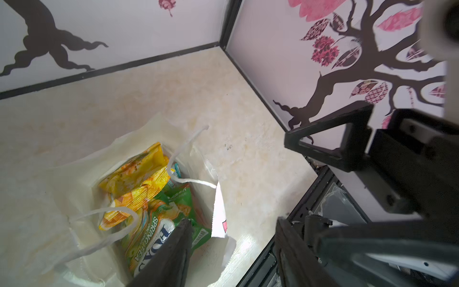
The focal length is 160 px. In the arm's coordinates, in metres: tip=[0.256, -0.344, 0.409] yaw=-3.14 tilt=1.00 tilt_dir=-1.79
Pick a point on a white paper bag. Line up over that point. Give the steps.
White paper bag: pixel (102, 271)
Going straight down, the gripper lands at: (181, 230)
Offset right in the picture ≈ -0.097 m
Offset up in the picture ≈ -0.038 m
Picture right, in the arm's axes = (cos(yaw), sin(yaw)) = (cos(-3.14), sin(-3.14)) = (-1.000, -0.002)
Picture up, in the arm's axes = (-sin(yaw), cos(yaw)) = (0.002, -1.000)
Move = offset right · picture right + offset up · picture up = -0.097 · (-1.000, -0.002) + (-0.038) · (0.002, -1.000) = (0.097, 0.038) m
New position = tip + move = (0.256, -0.344) + (0.097, 0.038) = (0.353, -0.306) m
Distance to move = √(0.097² + 0.038²) = 0.104 m
Lined up before moving (within 0.02 m)? 0.104 ≥ 0.02, so no
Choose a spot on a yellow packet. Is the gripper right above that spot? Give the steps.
Yellow packet: pixel (125, 179)
Going straight down, the gripper lands at: (181, 230)
Offset right in the picture ≈ -0.122 m
Offset up in the picture ≈ 0.077 m
Picture right, in the arm's axes = (cos(yaw), sin(yaw)) = (cos(-3.14), sin(-3.14)) = (-1.000, -0.002)
Picture up, in the arm's axes = (-sin(yaw), cos(yaw)) = (0.002, -1.000)
Move = offset right · picture right + offset up · picture up = -0.122 · (-1.000, -0.002) + 0.077 · (0.002, -1.000) = (0.122, -0.077) m
New position = tip + move = (0.256, -0.344) + (0.122, -0.077) = (0.378, -0.421) m
Distance to move = √(0.122² + (-0.077)²) = 0.144 m
Lined up (within 0.02 m)? 0.144 ≥ 0.02, so no
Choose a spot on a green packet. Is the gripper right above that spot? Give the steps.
Green packet: pixel (161, 213)
Going straight down, the gripper lands at: (181, 230)
Offset right in the picture ≈ -0.048 m
Offset up in the picture ≈ 0.023 m
Picture right, in the arm's axes = (cos(yaw), sin(yaw)) = (cos(-3.14), sin(-3.14)) = (-1.000, -0.002)
Picture up, in the arm's axes = (-sin(yaw), cos(yaw)) = (0.002, -1.000)
Move = offset right · picture right + offset up · picture up = -0.048 · (-1.000, -0.002) + 0.023 · (0.002, -1.000) = (0.048, -0.023) m
New position = tip + move = (0.256, -0.344) + (0.048, -0.023) = (0.304, -0.367) m
Distance to move = √(0.048² + (-0.023)²) = 0.053 m
Lined up (within 0.02 m)? 0.053 ≥ 0.02, so no
